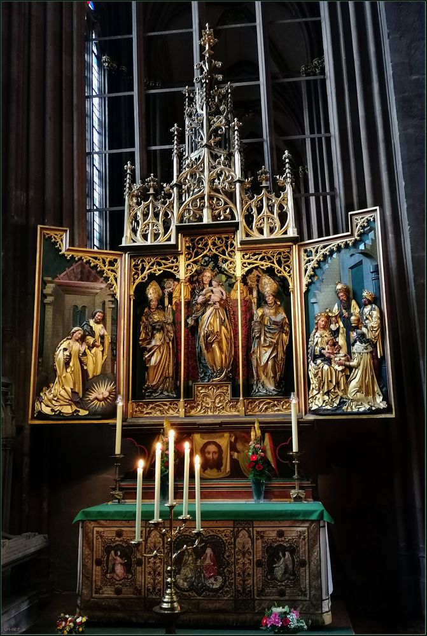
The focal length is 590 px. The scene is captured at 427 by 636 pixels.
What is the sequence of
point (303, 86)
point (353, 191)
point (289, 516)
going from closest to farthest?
point (289, 516)
point (353, 191)
point (303, 86)

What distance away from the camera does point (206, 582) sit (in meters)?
5.54

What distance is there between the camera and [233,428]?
698 centimetres

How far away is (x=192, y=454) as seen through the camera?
7133 mm

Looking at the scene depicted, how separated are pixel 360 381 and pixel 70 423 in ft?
11.0

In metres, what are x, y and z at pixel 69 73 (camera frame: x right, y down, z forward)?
(-2.32, -3.93, 9.55)

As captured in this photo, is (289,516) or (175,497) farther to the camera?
(175,497)

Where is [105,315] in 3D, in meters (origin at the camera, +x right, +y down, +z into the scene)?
(-1.33, -0.04, 7.37)

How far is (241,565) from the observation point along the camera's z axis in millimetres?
5566

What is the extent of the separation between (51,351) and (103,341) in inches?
24.3

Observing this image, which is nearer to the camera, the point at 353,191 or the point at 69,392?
the point at 69,392

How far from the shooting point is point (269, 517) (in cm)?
560

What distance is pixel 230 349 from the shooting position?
7.30 meters

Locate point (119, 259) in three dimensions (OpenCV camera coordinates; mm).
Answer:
(-1195, -739, 7539)

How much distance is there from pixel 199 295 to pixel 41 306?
1928mm

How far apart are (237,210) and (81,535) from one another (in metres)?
4.18

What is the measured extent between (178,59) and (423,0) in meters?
8.19

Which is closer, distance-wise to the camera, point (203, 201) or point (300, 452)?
point (300, 452)

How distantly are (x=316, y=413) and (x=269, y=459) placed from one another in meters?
0.79

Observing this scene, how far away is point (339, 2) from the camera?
31.2 ft

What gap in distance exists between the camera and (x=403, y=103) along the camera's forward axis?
764 cm

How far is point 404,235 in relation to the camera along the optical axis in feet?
25.0

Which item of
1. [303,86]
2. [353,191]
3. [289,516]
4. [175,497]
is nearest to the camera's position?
[289,516]
